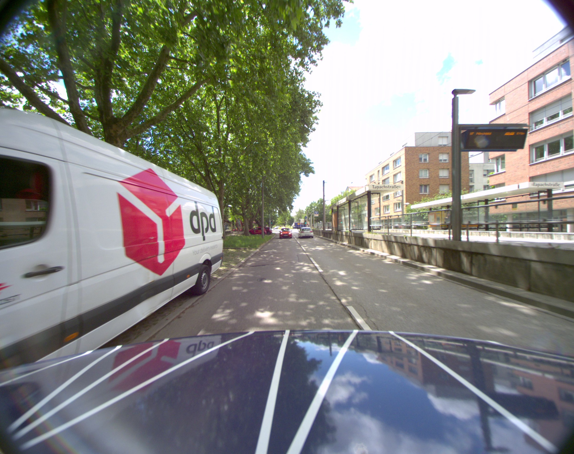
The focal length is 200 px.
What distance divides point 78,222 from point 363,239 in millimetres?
12345

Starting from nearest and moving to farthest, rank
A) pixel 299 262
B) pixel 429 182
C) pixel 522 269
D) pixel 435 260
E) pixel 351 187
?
pixel 522 269, pixel 435 260, pixel 299 262, pixel 429 182, pixel 351 187

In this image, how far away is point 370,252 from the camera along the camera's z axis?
36.2ft

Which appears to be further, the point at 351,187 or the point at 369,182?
the point at 351,187

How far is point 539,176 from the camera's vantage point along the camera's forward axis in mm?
16649

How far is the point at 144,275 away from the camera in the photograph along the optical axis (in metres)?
2.75

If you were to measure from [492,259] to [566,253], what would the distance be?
4.20 ft

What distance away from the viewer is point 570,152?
1511 cm

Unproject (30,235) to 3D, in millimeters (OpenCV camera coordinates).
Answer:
(-2065, 48, 1615)

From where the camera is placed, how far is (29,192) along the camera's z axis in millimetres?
1586

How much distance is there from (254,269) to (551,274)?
7.56 m

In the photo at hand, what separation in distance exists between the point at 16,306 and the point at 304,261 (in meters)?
8.67

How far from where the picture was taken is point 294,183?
27100mm

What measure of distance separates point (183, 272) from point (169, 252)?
1.86 ft

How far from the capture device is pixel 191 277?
4.07 m

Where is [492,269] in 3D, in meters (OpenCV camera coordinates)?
(4.57, 0.91, 4.51)

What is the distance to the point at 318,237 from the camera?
90.9ft

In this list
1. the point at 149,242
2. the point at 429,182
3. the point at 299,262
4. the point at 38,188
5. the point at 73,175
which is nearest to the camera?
the point at 38,188

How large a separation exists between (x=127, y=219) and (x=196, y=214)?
79.3 inches

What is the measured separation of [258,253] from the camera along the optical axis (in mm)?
13371

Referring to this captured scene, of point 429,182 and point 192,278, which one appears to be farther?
point 429,182

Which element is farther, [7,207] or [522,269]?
[522,269]

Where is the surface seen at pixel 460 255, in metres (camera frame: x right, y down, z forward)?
(4.58, 0.69, 5.35)
